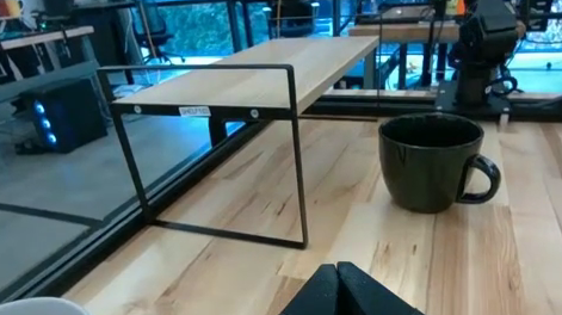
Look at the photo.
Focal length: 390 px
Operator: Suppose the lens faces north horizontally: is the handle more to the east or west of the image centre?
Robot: east
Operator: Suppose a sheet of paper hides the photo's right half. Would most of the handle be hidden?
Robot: yes
